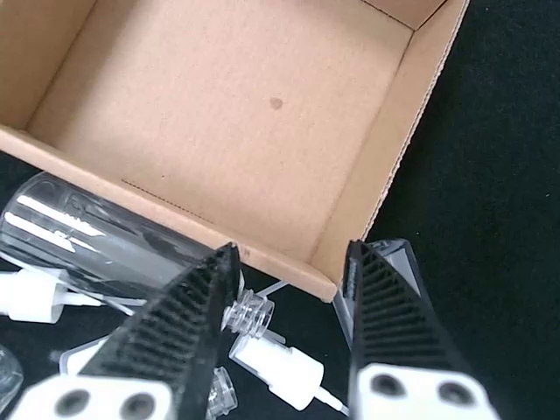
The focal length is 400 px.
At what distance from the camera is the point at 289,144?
20.9 centimetres

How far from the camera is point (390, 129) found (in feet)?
0.603

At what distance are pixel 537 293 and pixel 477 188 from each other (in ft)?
0.215

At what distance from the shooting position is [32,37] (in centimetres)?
17.3

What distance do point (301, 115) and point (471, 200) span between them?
0.341ft

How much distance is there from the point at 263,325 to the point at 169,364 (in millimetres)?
97

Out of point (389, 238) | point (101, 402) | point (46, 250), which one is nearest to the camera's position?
point (101, 402)

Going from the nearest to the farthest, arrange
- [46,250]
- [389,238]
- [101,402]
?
[101,402] → [46,250] → [389,238]

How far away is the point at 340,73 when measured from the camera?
0.705 feet

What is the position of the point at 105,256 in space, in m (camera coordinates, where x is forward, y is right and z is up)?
(0.158, -0.067, -0.020)

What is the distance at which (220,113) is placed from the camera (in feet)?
0.677

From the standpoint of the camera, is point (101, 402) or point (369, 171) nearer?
point (101, 402)

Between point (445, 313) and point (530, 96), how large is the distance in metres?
0.134

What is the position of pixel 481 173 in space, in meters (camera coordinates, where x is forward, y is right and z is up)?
(0.220, 0.114, 0.018)

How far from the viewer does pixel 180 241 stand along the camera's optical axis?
16.6cm

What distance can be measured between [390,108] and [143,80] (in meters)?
0.126

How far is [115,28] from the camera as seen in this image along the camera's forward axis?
0.673ft

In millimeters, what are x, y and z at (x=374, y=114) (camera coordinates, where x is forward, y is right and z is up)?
(215, 54, 50)

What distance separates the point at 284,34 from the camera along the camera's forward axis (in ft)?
0.701

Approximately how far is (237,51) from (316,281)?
0.130 metres

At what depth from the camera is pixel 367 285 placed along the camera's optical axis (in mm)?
109

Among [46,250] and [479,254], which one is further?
[479,254]

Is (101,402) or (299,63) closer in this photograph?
(101,402)
